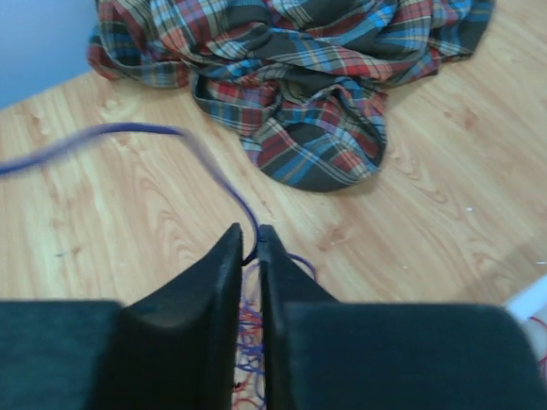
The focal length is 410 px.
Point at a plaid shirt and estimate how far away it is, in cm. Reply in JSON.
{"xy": [288, 35], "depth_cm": 36.5}
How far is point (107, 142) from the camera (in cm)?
41.3
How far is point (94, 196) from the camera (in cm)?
38.1
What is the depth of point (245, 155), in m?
0.39
